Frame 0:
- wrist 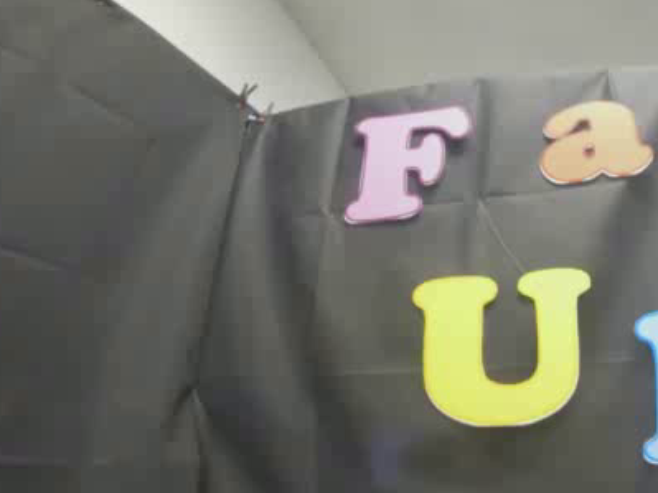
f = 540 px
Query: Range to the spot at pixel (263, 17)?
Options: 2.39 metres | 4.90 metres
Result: 2.39 metres
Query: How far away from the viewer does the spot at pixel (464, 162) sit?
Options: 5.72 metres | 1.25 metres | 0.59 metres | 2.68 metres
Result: 1.25 metres
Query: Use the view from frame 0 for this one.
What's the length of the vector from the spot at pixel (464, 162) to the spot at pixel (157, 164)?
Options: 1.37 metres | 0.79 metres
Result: 0.79 metres
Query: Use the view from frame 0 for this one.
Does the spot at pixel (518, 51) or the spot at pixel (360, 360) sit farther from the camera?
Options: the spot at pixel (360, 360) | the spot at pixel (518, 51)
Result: the spot at pixel (518, 51)
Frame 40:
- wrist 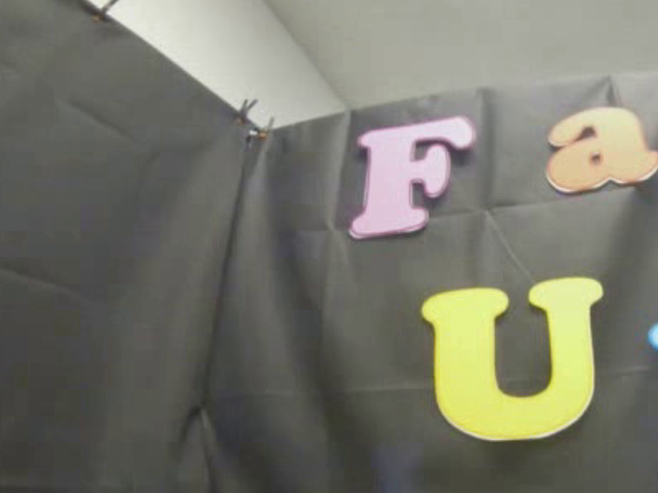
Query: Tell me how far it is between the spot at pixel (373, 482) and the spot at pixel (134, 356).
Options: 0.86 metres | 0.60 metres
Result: 0.60 metres
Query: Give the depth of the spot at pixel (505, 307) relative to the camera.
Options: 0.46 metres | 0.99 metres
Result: 0.99 metres
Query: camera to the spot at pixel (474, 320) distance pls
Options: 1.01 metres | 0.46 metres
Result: 1.01 metres
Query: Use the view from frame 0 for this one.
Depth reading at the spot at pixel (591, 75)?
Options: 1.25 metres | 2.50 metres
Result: 1.25 metres
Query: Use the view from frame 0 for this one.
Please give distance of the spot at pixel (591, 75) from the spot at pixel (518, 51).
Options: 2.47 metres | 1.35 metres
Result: 1.35 metres
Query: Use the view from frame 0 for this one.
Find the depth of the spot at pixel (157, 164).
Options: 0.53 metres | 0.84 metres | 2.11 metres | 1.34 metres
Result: 1.34 metres
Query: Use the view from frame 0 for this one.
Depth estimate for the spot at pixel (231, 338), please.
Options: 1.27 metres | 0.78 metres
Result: 1.27 metres
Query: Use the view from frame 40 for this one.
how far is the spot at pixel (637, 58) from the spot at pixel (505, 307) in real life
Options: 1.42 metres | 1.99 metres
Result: 1.99 metres
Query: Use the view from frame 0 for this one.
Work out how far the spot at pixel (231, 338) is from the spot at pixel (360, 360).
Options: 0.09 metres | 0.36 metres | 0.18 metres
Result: 0.36 metres
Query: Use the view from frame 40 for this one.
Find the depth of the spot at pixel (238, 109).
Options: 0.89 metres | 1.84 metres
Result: 1.84 metres
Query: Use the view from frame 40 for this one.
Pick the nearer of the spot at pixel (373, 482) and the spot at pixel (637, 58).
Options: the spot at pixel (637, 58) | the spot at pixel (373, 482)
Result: the spot at pixel (373, 482)
